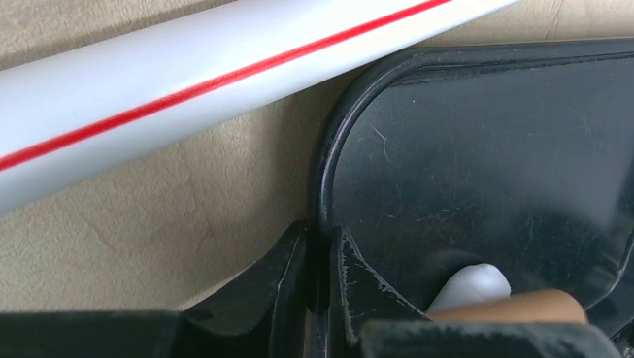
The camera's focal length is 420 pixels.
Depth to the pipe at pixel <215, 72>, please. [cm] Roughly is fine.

around 9 cm

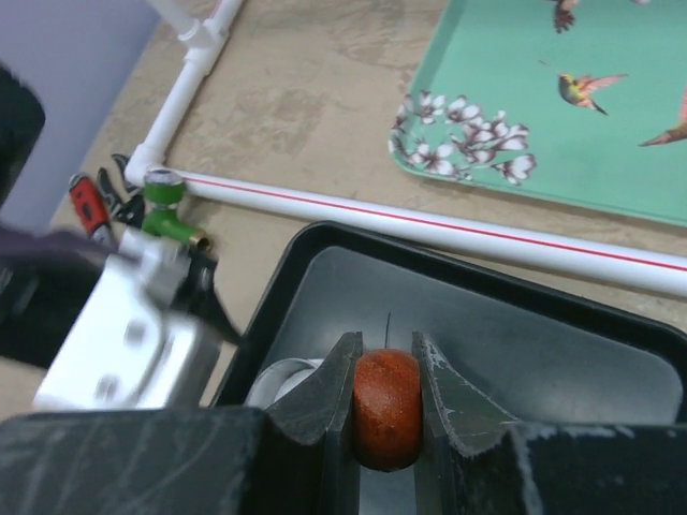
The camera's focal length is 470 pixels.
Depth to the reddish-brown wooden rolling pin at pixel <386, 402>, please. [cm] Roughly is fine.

around 11 cm

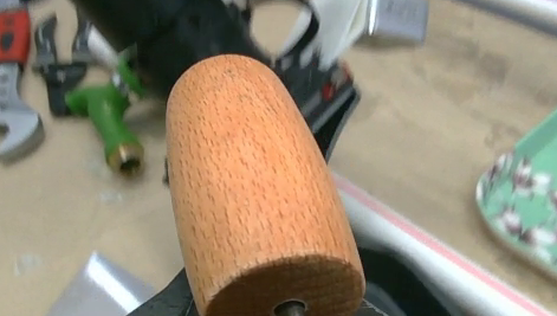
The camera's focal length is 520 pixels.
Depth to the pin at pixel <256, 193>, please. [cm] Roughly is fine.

around 9 cm

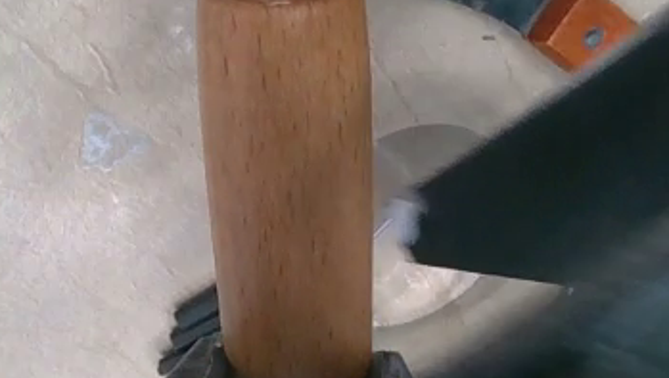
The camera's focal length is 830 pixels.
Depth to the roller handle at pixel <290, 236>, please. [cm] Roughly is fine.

around 11 cm

